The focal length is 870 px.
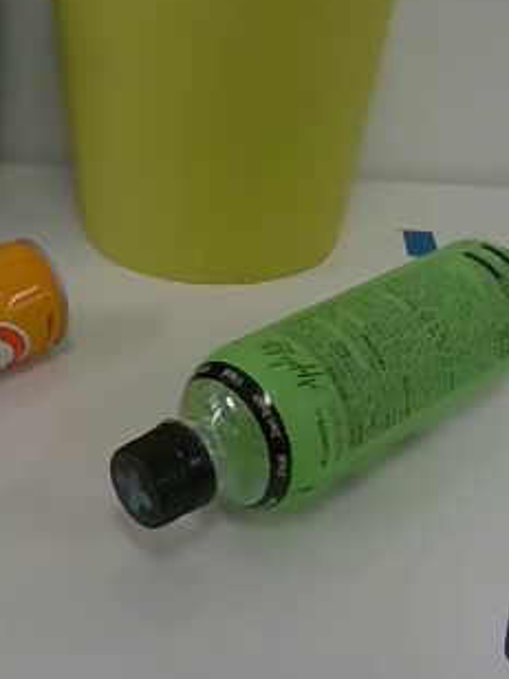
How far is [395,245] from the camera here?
538mm

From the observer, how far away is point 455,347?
344mm

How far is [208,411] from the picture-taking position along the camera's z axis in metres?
0.297

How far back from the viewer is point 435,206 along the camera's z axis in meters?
0.598

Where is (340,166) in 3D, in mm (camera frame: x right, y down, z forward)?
(46, -94, 483)

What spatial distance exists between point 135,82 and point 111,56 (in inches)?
0.68

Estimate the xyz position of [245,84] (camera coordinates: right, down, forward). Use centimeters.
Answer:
(-0.5, -12.1, 41.6)

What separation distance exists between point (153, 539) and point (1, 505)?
60mm

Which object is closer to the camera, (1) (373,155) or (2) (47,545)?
(2) (47,545)

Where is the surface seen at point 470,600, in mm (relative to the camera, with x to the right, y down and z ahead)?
(73, 89, 296)

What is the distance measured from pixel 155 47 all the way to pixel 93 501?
21.5cm

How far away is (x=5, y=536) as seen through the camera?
30.3 centimetres

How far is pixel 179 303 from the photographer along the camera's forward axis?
1.502ft

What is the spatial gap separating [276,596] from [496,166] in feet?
1.427

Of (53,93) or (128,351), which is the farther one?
(53,93)

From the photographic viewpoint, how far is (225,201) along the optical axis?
451 mm

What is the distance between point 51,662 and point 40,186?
0.392 metres

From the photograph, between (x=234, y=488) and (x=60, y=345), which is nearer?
(x=234, y=488)

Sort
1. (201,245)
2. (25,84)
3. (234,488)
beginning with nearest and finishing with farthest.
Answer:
(234,488) < (201,245) < (25,84)

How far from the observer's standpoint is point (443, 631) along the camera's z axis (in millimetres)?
284

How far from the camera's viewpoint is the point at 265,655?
26.9 centimetres

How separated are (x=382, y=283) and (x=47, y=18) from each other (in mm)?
339

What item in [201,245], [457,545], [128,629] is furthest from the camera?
[201,245]
